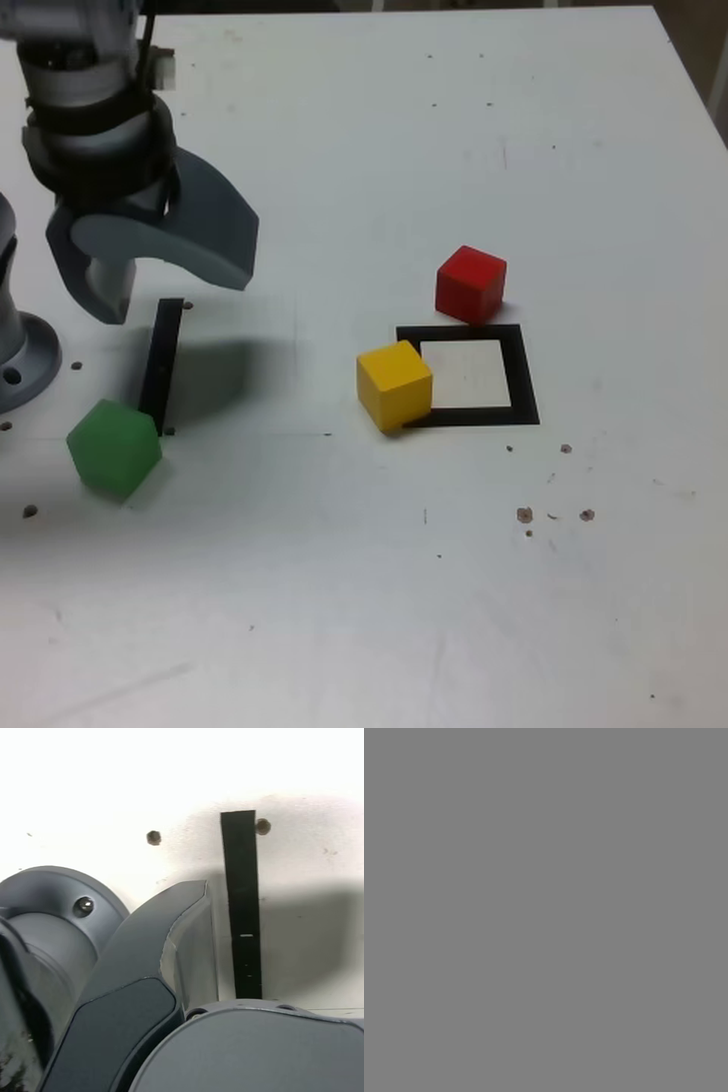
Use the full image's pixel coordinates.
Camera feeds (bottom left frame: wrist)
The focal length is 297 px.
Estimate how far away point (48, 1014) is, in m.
0.139
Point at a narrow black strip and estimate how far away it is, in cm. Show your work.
Pixel: (240, 894)
Edge pixels: (229, 905), (259, 904)
Span in pixels = sqrt((259 - 229)**2 + (905 - 904)**2) = 30 px
True span ~ 2.0 cm
Distance = focal length * true span / span in pixels = 297 * 2.0 / 30 = 19.8 cm
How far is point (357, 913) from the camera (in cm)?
19.1
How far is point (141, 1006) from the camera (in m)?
0.068
